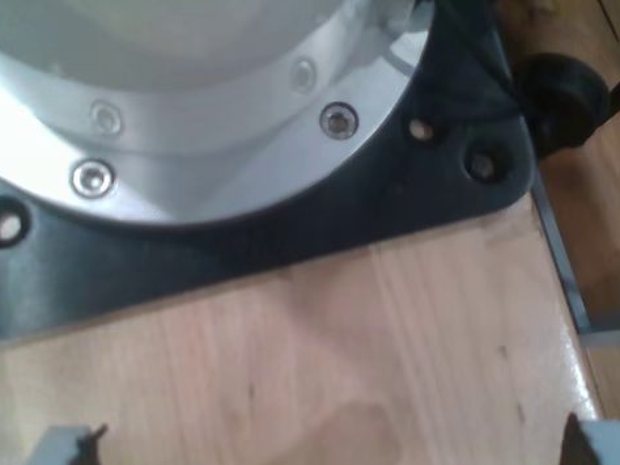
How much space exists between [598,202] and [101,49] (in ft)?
3.103

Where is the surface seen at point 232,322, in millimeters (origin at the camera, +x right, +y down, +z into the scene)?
(-18, 21, 187)

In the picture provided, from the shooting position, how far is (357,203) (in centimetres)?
17.3

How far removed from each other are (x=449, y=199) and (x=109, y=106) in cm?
10.2

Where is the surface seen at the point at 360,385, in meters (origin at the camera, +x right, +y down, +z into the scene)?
(0.012, 0.036, 0.187)

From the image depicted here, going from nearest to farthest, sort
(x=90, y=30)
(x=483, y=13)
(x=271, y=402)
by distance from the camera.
(x=90, y=30)
(x=483, y=13)
(x=271, y=402)

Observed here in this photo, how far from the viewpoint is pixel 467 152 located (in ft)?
0.633

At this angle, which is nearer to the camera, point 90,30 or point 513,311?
point 90,30

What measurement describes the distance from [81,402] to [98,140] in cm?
8.0

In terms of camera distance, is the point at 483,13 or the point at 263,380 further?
the point at 263,380

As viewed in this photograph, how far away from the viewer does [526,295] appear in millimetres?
193

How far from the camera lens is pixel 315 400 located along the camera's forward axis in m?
0.186

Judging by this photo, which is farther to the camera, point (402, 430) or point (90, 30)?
point (402, 430)

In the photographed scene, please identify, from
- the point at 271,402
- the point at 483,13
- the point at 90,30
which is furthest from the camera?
the point at 271,402

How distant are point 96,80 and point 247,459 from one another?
0.109 meters

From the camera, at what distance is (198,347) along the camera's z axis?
18.6 centimetres

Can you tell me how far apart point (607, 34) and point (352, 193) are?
0.956 metres

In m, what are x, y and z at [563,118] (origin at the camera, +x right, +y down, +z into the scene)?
(0.063, -0.028, 0.195)

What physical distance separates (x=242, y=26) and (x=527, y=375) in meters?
0.127

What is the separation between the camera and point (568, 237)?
37.46 inches

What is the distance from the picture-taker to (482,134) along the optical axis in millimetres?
193

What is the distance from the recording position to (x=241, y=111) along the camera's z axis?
0.119 m

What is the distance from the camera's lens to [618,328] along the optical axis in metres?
0.616
